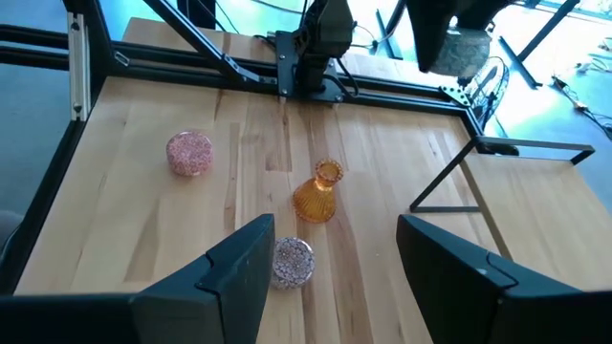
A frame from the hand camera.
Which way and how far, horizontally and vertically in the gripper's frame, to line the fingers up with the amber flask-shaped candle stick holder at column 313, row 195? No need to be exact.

10 mm to the left, then 135 mm down

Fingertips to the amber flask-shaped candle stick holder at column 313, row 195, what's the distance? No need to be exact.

343 mm

